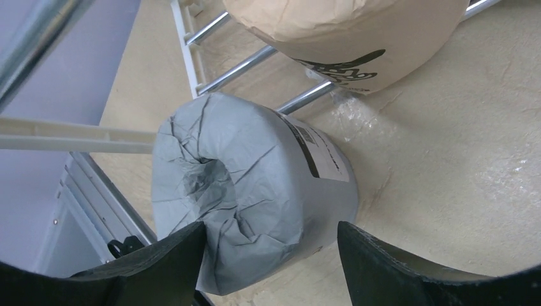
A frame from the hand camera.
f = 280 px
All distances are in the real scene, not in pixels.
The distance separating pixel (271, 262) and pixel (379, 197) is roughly 0.12 m.
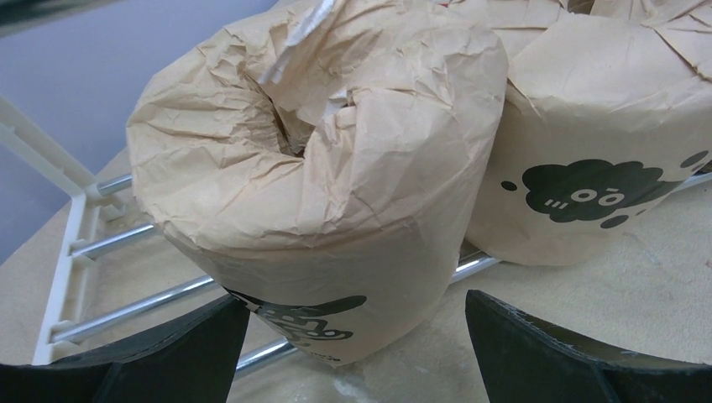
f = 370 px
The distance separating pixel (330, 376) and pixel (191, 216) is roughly 0.14 m.
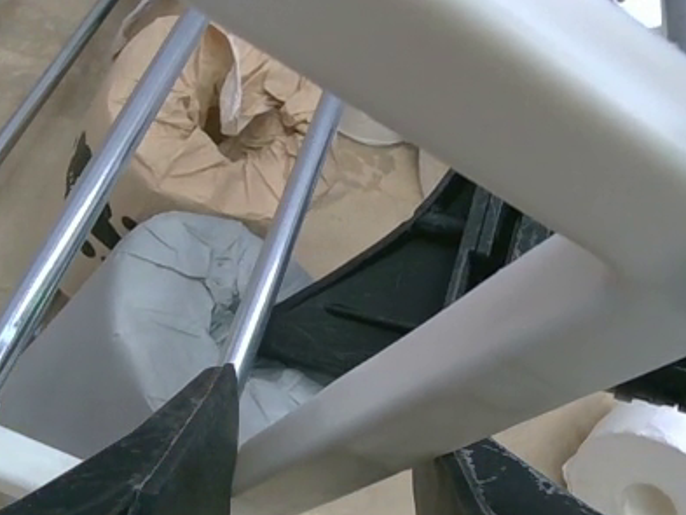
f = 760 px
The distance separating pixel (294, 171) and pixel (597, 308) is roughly 0.19 m.
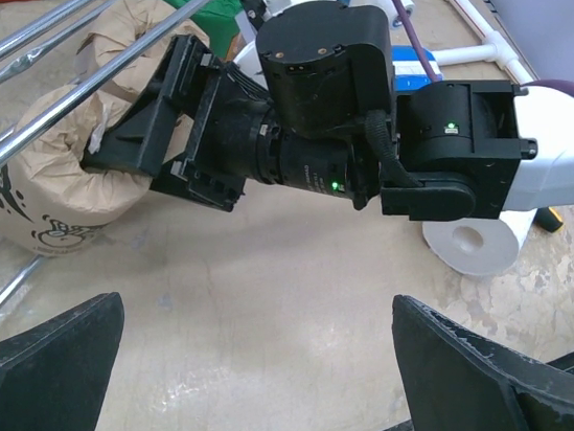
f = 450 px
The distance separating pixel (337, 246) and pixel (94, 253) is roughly 0.27 m.
